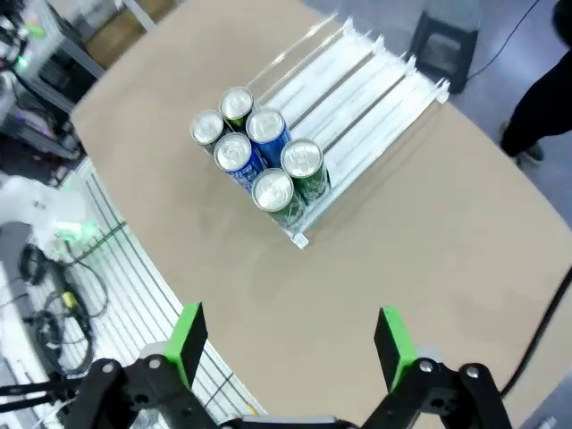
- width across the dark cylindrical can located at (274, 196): 0.047 m
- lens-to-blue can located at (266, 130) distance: 0.404 m
